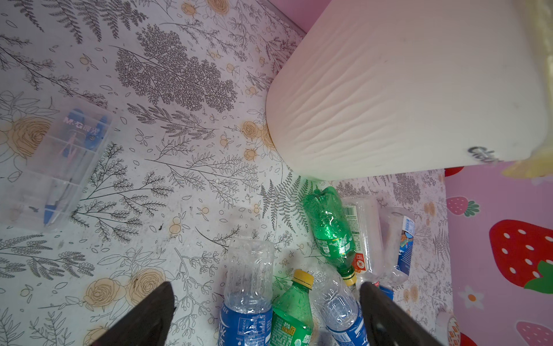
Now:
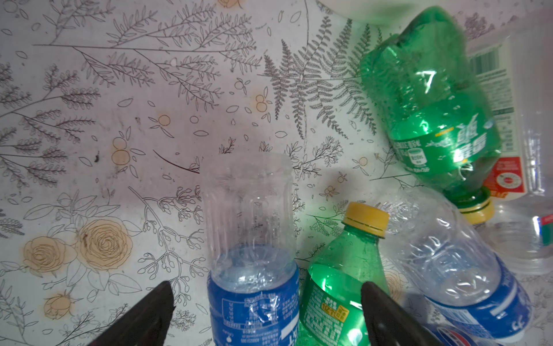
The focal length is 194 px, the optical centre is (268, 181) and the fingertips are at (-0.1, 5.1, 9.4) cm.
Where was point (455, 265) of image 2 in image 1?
[340, 304]
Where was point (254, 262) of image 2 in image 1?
[256, 296]
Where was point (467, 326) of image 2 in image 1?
[346, 343]
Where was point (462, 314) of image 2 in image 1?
[344, 335]
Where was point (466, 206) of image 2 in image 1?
[345, 275]
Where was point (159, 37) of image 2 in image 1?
[213, 167]
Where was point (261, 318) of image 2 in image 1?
[258, 329]
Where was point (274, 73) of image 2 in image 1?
[265, 194]
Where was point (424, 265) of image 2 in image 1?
[328, 305]
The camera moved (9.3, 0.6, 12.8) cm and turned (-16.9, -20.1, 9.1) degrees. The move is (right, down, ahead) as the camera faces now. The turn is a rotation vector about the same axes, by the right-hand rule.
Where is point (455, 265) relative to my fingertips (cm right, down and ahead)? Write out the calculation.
In image 1: (340, 304)
Lens distortion: small, but non-square pixels can throw off triangulation
Depth by eye: about 14.0 cm
Right of the camera: about 13.6 cm
Down from the camera: about 5.6 cm
Offset = (right, down, depth) - fingertips = (13.6, 5.6, 14.0) - (-0.1, 5.1, 9.4) = (13.7, 0.5, 4.6) cm
Between the fingers? no
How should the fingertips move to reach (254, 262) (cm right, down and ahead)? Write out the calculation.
In image 1: (256, 296)
Lens distortion: small
Without the rotation = (256, 296) rotated by (16.9, 20.1, -9.1) degrees = (336, 227)
Shift in x = 336 - 254 = 82 px
Pixels from centre = 336 - 268 = 68 px
Depth = (focal length * move right - pixels from centre * move ahead) / shift = (194 * 9.3 - 68 * 12.8) / 82 = (1804.2 - 870.4) / 82 = 933.8 / 82 = 11.4 cm
Right of the camera: about -0.8 cm
Down from the camera: about 4.4 cm
Offset = (right, down, depth) - fingertips = (-0.8, 4.4, 11.4) - (-0.1, 5.1, 9.4) = (-0.7, -0.7, 2.0) cm
Between the fingers? no
